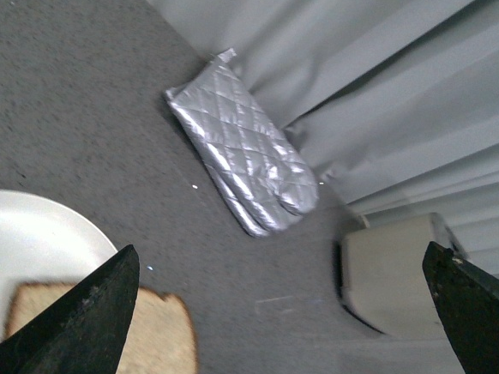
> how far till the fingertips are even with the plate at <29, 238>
12.1 cm
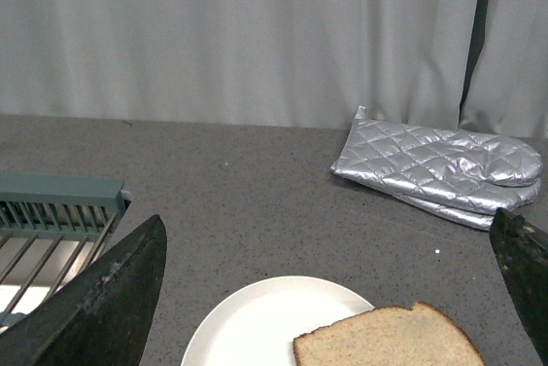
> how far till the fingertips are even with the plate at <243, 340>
13.7 cm
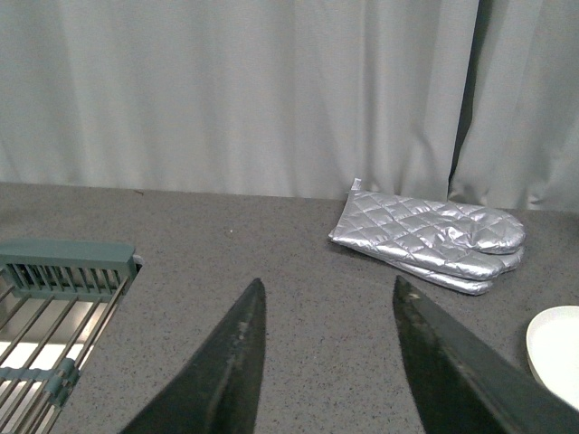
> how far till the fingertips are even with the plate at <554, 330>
21.9 cm
